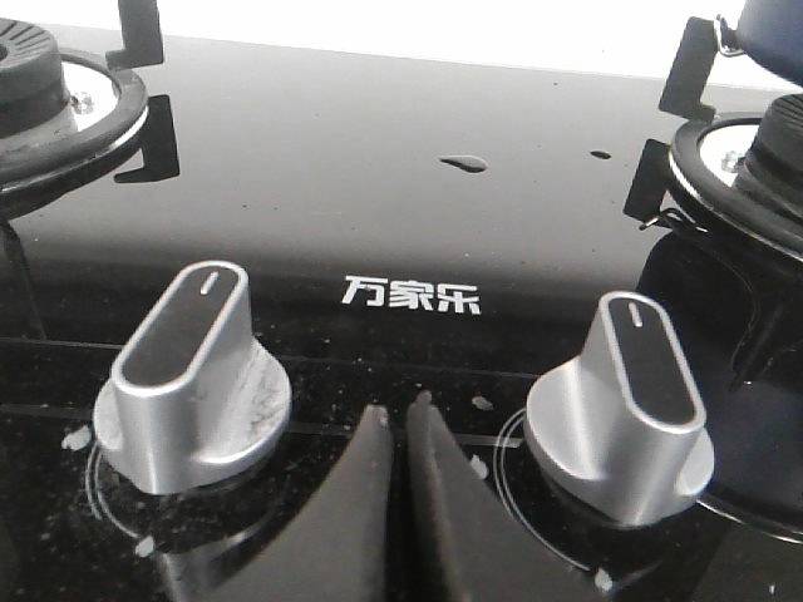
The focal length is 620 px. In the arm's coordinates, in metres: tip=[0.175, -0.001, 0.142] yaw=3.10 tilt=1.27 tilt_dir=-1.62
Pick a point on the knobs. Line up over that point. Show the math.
Knobs: at (195, 376)
Going straight down, the gripper lands at: (385, 552)
Gap right in the image ≈ -0.042 m
Gap up in the image ≈ 0.013 m
Image right, in the arm's axes = (cos(yaw), sin(yaw)) = (cos(3.10), sin(3.10)) = (-0.999, 0.042)
Image up, in the arm's axes = (-sin(yaw), cos(yaw)) = (-0.042, -0.999)
Move = gap right × image right + gap up × image up = -0.042 × (-0.999, 0.042) + 0.013 × (-0.042, -0.999) = (0.041, -0.015) m
New position = tip + move = (0.175, -0.001) + (0.041, -0.015) = (0.216, -0.016) m
Distance to move = √(0.041² + (-0.015)²) = 0.044 m
Lined up to begin with (within 0.02 m)? 0.044 ≥ 0.02, so no
